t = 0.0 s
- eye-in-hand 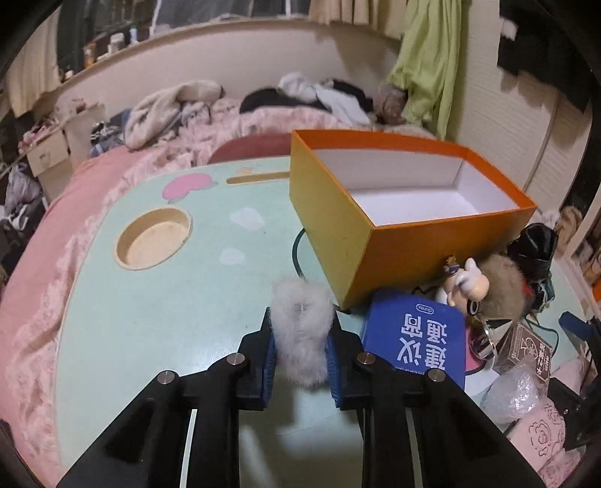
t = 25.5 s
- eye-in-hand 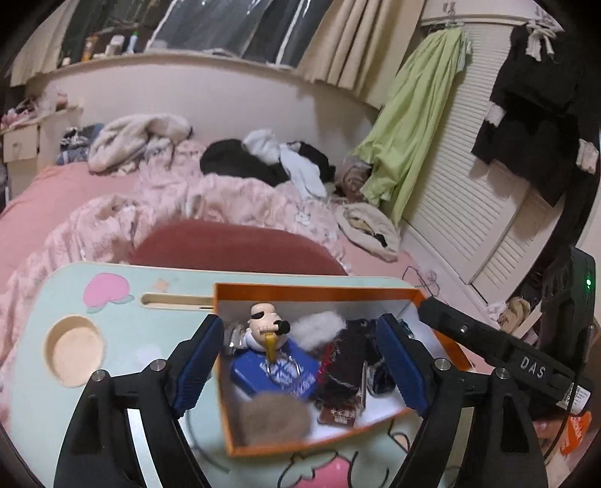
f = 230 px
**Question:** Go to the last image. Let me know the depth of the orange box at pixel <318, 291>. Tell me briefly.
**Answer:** About 207 millimeters.

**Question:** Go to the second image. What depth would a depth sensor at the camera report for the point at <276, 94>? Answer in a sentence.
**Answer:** I'd say 1026 millimeters.

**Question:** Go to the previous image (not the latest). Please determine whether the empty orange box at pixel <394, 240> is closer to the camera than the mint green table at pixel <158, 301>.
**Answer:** yep

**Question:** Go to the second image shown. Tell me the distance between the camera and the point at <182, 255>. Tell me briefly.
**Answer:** Roughly 270 millimeters from the viewpoint.

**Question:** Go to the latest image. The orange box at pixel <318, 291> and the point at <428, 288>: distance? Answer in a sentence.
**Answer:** My estimate is 792 millimeters.

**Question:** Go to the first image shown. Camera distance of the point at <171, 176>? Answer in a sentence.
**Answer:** It's roughly 242 millimeters from the lens.

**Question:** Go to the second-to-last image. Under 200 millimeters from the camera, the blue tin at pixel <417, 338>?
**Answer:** yep

